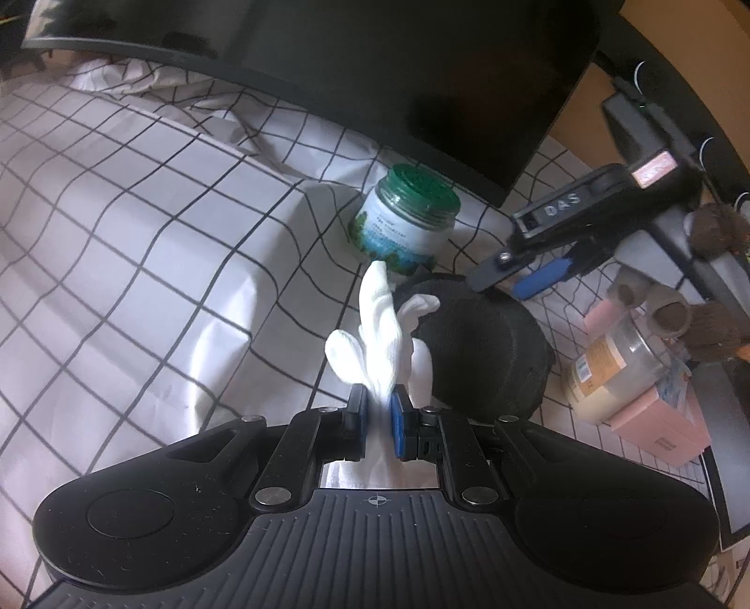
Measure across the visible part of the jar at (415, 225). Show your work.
Real size ~ 7.2 cm
Opposite edges: (368, 194), (443, 244)
Size in pixels = sqrt((443 - 368)**2 + (244 - 194)**2) = 90 px
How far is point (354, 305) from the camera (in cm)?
25.8
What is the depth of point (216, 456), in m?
0.069
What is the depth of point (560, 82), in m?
0.218
